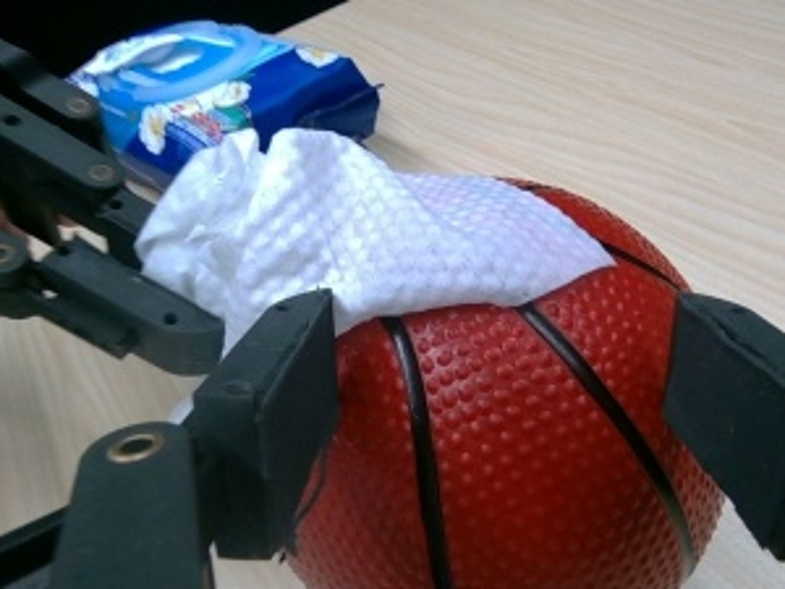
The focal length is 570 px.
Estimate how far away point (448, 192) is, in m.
0.119
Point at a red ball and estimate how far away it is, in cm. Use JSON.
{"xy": [511, 490], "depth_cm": 8.6}
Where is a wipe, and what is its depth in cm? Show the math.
Pixel: (294, 221)
Endpoints: (140, 253), (539, 198)
Span in pixels = sqrt((539 - 140)**2 + (253 - 198)**2) = 403 px
True span ~ 8.7 cm
Depth = focal length * true span / span in pixels = 570 * 8.7 / 403 = 12.3 cm
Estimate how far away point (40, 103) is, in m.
0.138
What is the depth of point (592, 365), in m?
0.092
